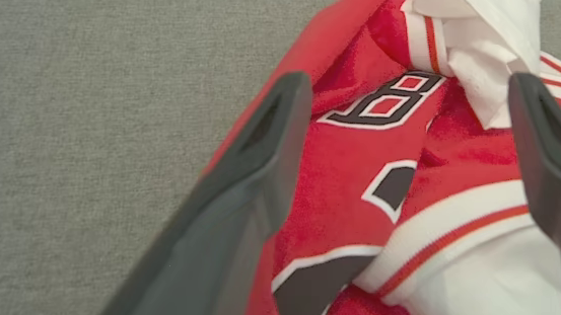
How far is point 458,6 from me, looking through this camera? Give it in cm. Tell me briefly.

Looks like 18.5 centimeters.

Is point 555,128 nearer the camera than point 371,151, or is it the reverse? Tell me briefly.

Closer: point 555,128

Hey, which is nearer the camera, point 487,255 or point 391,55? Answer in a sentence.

The closer one is point 487,255.

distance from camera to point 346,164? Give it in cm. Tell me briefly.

Roughly 15.8 centimeters from the viewpoint.

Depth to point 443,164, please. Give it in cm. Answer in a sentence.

It's 17.2 centimeters away.

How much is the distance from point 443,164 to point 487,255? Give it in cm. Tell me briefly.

Looks like 3.7 centimeters.

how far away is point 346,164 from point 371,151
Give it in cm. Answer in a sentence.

It's about 1.0 centimeters.

